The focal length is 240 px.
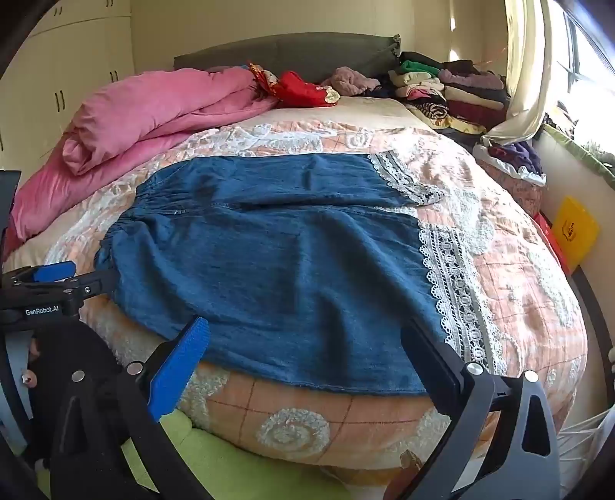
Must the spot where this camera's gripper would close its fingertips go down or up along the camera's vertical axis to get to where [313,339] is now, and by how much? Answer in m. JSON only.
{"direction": "down", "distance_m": 0.034}

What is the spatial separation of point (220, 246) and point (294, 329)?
134 millimetres

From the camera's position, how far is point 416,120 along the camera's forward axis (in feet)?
2.773

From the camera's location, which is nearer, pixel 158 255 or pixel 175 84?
pixel 158 255

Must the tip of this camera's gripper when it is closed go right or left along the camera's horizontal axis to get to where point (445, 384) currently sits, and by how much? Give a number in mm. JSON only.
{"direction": "right", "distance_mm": 45}

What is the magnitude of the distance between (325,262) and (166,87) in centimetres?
70.9

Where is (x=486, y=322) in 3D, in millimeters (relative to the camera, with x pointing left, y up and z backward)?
(-169, -65, -165)

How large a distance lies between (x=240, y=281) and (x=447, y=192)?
34.3cm

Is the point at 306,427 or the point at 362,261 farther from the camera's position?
the point at 362,261

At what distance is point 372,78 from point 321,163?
1751mm

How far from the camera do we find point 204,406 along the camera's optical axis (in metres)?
0.173

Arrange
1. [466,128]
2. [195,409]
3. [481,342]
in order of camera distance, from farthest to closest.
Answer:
[466,128], [195,409], [481,342]

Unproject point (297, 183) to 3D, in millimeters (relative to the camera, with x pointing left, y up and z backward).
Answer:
(12, 111, -366)

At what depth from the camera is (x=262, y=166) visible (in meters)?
0.409

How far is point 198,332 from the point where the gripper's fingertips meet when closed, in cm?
6.1

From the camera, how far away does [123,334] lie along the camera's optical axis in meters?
0.208

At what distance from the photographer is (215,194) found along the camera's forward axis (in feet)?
1.022

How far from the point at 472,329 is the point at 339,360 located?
0.125 m

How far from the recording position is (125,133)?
0.427 metres

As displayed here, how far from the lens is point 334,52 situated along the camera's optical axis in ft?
4.797

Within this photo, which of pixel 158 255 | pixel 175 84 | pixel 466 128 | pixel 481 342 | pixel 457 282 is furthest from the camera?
pixel 466 128

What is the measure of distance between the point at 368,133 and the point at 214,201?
1.604 feet

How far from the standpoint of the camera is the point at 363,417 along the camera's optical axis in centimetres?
15.2

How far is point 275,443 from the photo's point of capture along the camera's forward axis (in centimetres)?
16.0

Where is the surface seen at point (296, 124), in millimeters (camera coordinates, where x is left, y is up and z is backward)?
(27, 380, -627)

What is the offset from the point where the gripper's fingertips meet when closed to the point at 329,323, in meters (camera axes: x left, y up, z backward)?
(-0.019, -0.023, -0.062)

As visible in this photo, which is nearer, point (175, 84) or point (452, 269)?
point (452, 269)
